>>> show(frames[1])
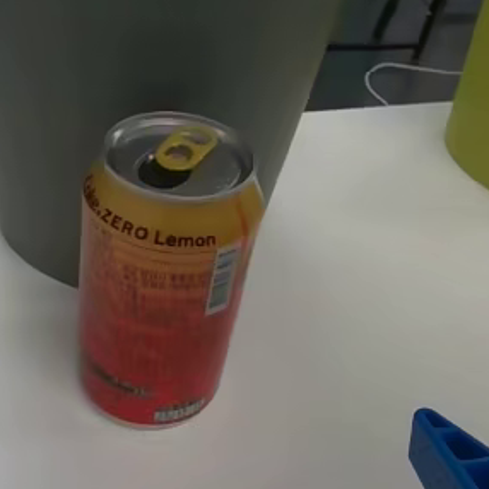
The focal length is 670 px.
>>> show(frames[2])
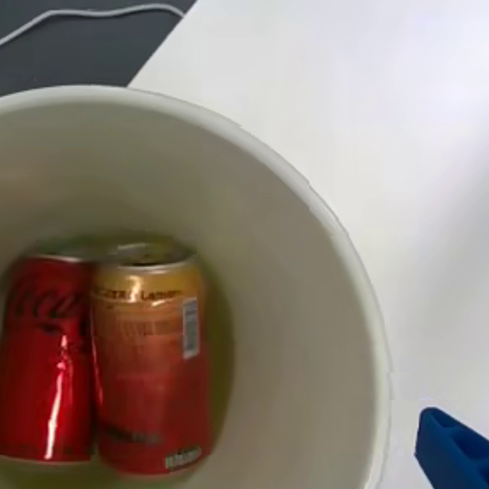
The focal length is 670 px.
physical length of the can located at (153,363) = 12 cm
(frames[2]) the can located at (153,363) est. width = 6 cm
